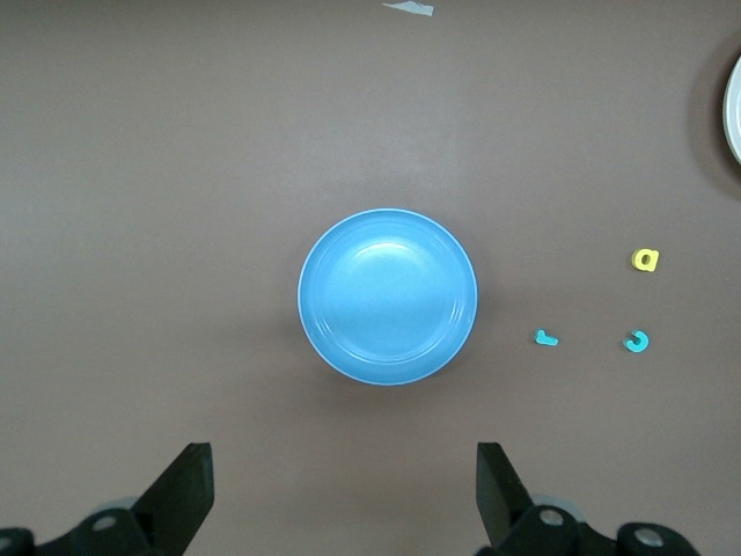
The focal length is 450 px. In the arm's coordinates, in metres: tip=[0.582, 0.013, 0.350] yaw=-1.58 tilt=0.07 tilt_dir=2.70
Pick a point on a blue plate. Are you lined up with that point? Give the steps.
Blue plate: at (387, 283)
Spot straight below the gripper: (374, 290)
Offset right in the picture ≈ 0.015 m
Offset up in the picture ≈ 0.008 m
Picture right, in the arm's axes = (cos(yaw), sin(yaw)) = (cos(-1.58), sin(-1.58)) = (-0.009, -1.000)
Picture up, in the arm's axes = (-sin(yaw), cos(yaw)) = (1.000, -0.009)
Move = offset right × picture right + offset up × picture up = 0.015 × (-0.009, -1.000) + 0.008 × (1.000, -0.009) = (0.008, -0.015) m
New position = tip + move = (0.582, 0.013) + (0.008, -0.015) = (0.590, -0.002) m
Length of the move = √(0.008² + (-0.015)²) = 0.017 m
Lined up (within 0.02 m)? 0.017 < 0.02, so yes
